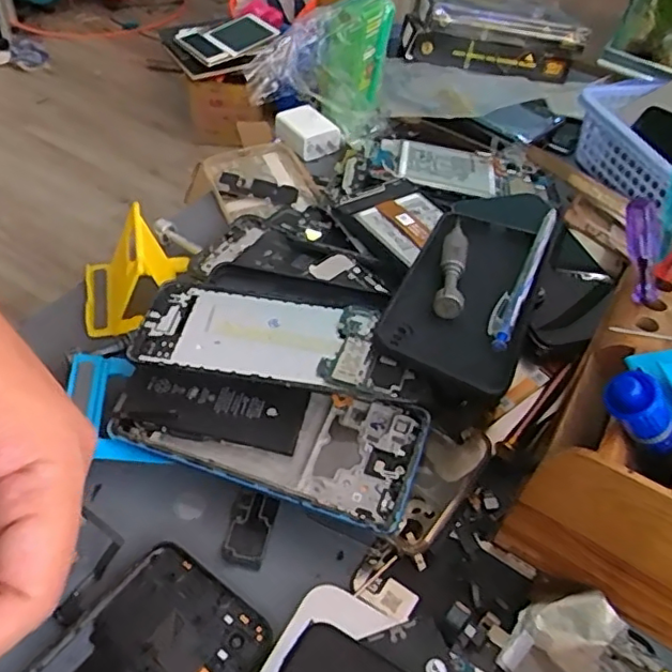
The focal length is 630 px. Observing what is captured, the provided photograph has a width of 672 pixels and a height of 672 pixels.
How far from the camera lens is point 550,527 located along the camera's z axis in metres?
0.30

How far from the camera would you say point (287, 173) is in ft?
1.81

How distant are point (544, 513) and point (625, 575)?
0.04 m

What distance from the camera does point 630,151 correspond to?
0.53 meters

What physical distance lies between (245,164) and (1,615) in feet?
1.45

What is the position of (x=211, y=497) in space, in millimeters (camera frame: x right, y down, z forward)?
(-68, 88, 345)

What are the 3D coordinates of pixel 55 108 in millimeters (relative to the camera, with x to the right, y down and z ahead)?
(-898, -727, 2012)

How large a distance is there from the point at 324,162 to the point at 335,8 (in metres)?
0.13

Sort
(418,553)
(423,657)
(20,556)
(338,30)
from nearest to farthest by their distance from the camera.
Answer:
(20,556)
(423,657)
(418,553)
(338,30)

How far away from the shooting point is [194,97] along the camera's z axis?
1.88 metres

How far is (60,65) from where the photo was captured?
220.5 cm

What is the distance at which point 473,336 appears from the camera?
37.5 cm

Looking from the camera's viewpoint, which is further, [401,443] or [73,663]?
[401,443]

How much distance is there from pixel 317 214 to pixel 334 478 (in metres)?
0.23

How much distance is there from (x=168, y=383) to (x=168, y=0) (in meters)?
2.68

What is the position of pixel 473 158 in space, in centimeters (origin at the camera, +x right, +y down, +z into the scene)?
(11.9, -15.3, 54.2)

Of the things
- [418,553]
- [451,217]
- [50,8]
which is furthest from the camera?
[50,8]

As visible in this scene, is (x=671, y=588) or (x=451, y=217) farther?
(x=451, y=217)

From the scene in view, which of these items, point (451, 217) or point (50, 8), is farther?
point (50, 8)

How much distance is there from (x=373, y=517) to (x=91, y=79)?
7.518ft

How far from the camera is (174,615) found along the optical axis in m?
0.29

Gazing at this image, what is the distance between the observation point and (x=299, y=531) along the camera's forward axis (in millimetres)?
333

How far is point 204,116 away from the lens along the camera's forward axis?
190.7cm
